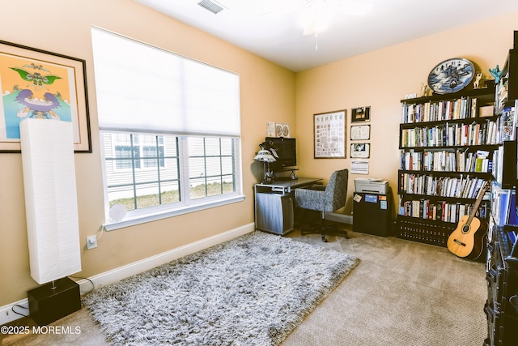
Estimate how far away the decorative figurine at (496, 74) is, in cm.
240.6
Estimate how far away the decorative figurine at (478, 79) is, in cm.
274.8
